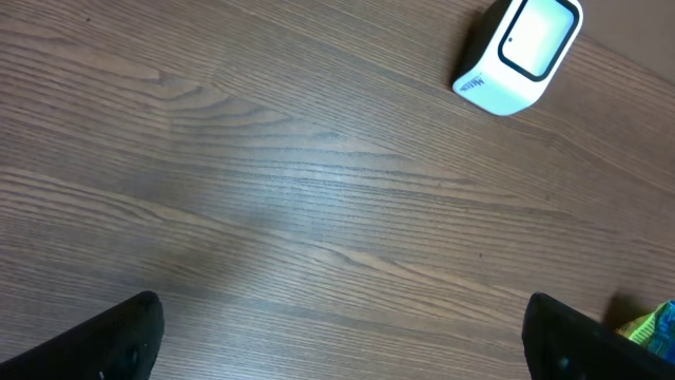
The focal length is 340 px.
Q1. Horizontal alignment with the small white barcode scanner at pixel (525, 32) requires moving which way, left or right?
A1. Right

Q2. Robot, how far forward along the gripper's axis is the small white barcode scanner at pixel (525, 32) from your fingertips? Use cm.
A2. 33 centimetres

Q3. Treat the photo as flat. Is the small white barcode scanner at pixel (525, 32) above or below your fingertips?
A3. Above

